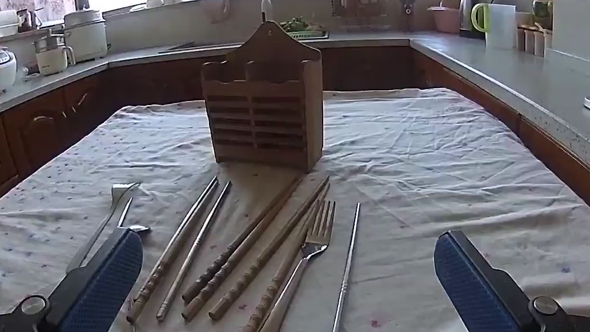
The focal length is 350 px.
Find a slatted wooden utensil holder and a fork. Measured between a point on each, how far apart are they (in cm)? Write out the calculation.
Slatted wooden utensil holder: at (264, 96), depth ≈ 42.9 cm
Fork: at (318, 238), depth ≈ 31.1 cm
Gap in the image plane ≈ 15.0 cm
Depth gap = 42.9 − 31.1 = 11.8 cm
Straight-line distance = √(gap in the image plane² + depth gap²) = √(15.0² + 11.8²) = 19.1 cm
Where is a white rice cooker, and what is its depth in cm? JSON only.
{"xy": [83, 26], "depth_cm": 171.9}
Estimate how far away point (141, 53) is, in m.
1.757
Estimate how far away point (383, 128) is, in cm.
56.1
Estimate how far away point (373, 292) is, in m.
0.237
